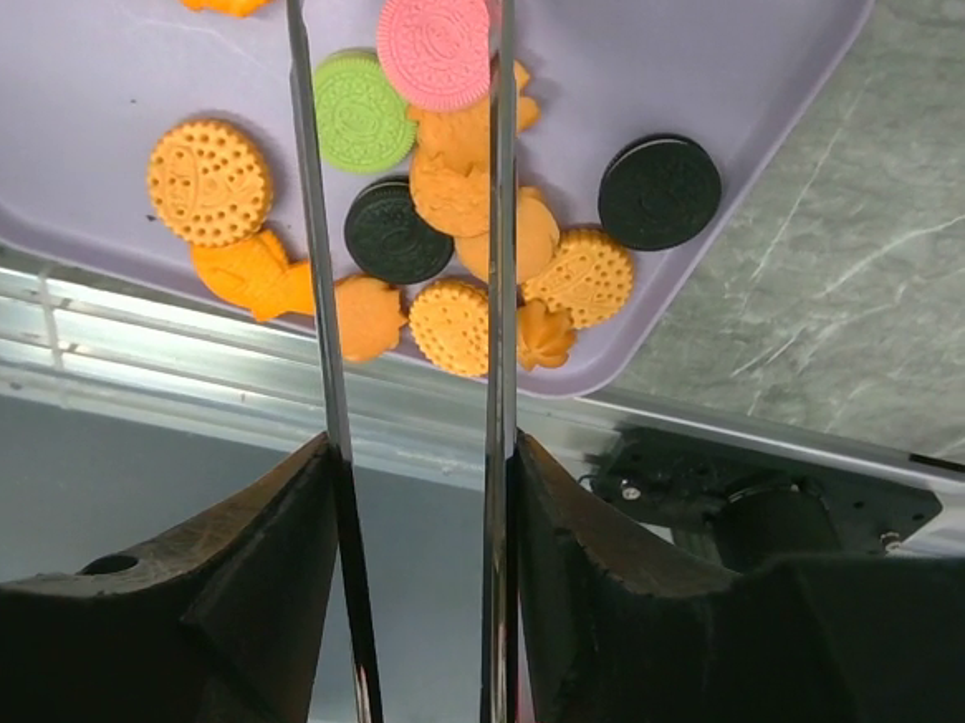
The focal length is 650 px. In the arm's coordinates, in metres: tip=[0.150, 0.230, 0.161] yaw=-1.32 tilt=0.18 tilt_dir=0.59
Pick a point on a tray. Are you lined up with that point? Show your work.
Tray: pixel (50, 80)
Spot straight below the gripper: (458, 197)
Error right in the picture ≈ -0.155 m
Error up in the picture ≈ 0.038 m
Picture right, in the arm's axes = (cos(yaw), sin(yaw)) = (cos(-1.32), sin(-1.32)) = (0.248, -0.969)
Picture up, in the arm's axes = (-sin(yaw), cos(yaw)) = (0.969, 0.248)
Move = error right · picture right + error up · picture up = -0.155 · (0.248, -0.969) + 0.038 · (0.969, 0.248) = (-0.002, 0.160) m
Goal = tip + move = (0.150, 0.230) + (-0.002, 0.160) = (0.148, 0.390) m
Distance to move = √((-0.002)² + 0.160²) = 0.160 m
Lined up (within 0.02 m)? 0.160 ≥ 0.02, so no
